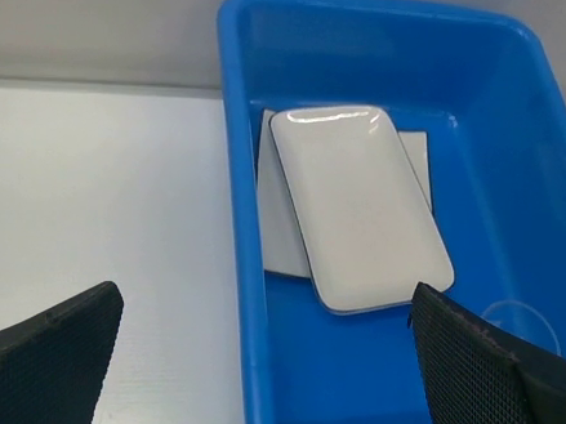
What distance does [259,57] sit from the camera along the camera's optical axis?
0.59 m

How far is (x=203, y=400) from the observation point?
1.529 ft

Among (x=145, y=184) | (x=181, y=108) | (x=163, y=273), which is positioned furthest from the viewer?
(x=181, y=108)

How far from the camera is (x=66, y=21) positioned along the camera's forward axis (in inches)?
21.84

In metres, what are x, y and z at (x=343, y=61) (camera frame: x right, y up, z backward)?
(0.072, 0.179, -0.612)

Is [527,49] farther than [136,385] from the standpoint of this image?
Yes

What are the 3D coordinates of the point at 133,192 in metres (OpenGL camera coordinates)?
(-0.163, 0.021, -0.555)

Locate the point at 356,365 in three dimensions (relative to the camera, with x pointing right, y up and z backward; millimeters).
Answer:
(75, -156, -509)

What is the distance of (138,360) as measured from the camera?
472 millimetres

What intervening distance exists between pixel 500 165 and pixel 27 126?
556mm

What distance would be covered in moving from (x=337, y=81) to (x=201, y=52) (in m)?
0.17

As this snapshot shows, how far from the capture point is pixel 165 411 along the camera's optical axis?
455mm

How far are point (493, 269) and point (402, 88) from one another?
25.5cm

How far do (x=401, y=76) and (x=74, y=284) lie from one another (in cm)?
45.5

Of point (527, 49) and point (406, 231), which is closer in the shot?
point (406, 231)

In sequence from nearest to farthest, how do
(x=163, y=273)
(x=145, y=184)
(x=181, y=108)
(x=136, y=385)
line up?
(x=136, y=385) < (x=163, y=273) < (x=145, y=184) < (x=181, y=108)

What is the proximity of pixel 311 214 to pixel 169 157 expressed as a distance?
0.600 feet

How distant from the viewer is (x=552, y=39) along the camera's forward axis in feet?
2.17

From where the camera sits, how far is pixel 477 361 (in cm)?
9.6

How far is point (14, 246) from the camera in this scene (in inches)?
19.73

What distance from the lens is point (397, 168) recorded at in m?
0.58

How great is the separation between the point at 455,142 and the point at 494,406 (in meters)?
0.64

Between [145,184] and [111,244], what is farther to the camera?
[145,184]
